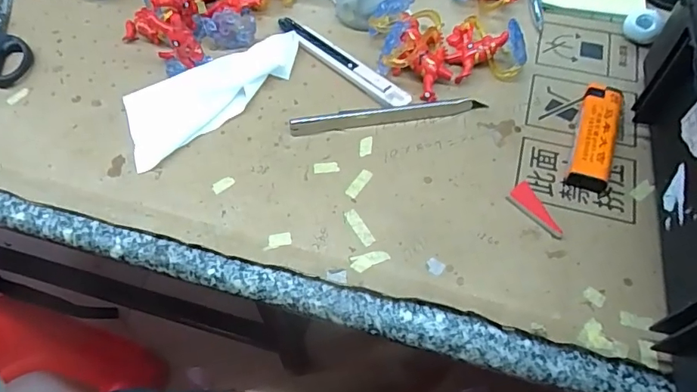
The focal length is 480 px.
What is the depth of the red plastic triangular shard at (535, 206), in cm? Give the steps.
Edges: (518, 183), (559, 238)
Actual span ≈ 4.2 cm
Span in the image = sqrt((559 - 518)^2 + (238 - 183)^2) = 69 px
Depth = focal length * actual span / span in the image = 480 * 4.2 / 69 = 29.2 cm
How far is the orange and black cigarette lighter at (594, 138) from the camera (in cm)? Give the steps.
Edges: (606, 87), (586, 189)
Actual span ≈ 6.8 cm
Span in the image = sqrt((606 - 586)^2 + (189 - 87)^2) = 104 px
Depth = focal length * actual span / span in the image = 480 * 6.8 / 104 = 31.4 cm
